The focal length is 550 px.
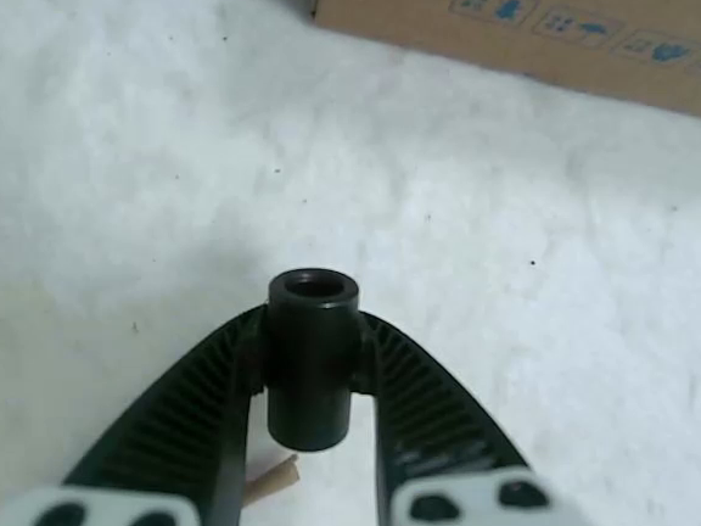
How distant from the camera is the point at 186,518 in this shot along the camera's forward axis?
71 mm

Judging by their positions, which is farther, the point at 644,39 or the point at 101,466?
the point at 644,39

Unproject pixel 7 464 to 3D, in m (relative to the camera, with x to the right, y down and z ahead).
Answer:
(-0.078, 0.046, 0.125)

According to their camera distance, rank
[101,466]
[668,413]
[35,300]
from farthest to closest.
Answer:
[668,413] > [35,300] > [101,466]

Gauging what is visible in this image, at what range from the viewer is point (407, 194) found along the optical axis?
0.152 m

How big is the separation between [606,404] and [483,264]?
50mm

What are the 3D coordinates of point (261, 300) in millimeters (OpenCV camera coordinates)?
(-23, 10, 140)

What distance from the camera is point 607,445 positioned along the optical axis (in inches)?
5.85

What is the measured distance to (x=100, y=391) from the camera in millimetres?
131

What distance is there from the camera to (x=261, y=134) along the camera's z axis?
0.483ft

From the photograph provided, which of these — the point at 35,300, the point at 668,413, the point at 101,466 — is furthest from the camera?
the point at 668,413

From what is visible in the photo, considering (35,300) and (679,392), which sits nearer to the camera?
(35,300)

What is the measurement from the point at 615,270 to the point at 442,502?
0.356 ft

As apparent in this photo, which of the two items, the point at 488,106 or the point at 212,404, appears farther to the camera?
the point at 488,106

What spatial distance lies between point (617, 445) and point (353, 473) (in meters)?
0.072

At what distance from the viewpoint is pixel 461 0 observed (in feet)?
0.434

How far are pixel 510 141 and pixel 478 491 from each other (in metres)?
0.110

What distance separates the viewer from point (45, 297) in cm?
13.2

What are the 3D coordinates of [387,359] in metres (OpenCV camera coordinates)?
(0.007, 0.020, 0.111)

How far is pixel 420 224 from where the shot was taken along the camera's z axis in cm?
15.1

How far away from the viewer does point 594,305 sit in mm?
155

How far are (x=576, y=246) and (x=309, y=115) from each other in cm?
8.4
